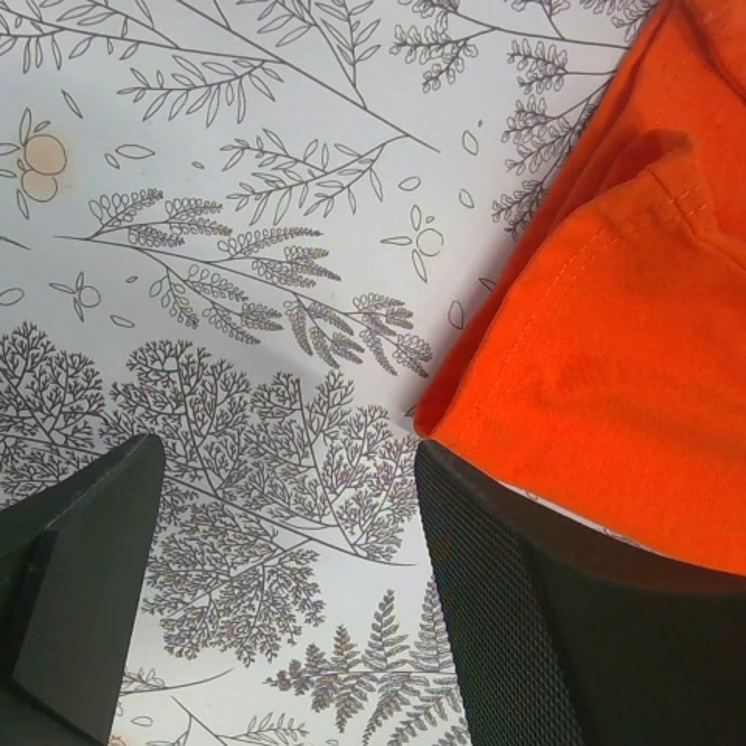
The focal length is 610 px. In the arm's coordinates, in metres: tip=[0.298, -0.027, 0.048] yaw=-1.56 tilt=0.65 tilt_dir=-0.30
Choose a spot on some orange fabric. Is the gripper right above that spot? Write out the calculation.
Orange fabric: at (620, 381)
Spot straight below the gripper: (259, 410)
Error right in the image ≈ 0.121 m
Error up in the image ≈ 0.004 m
Image right, in the arm's axes = (cos(yaw), sin(yaw)) = (cos(-1.56), sin(-1.56)) = (0.011, -1.000)
Image up, in the arm's axes = (-sin(yaw), cos(yaw)) = (1.000, 0.011)
Move = error right × image right + error up × image up = 0.121 × (0.011, -1.000) + 0.004 × (1.000, 0.011) = (0.005, -0.121) m
Goal = tip + move = (0.298, -0.027) + (0.005, -0.121) = (0.303, -0.148) m
Distance to move = √(0.005² + (-0.121)²) = 0.121 m
Lined up (within 0.02 m)? 0.121 ≥ 0.02, so no
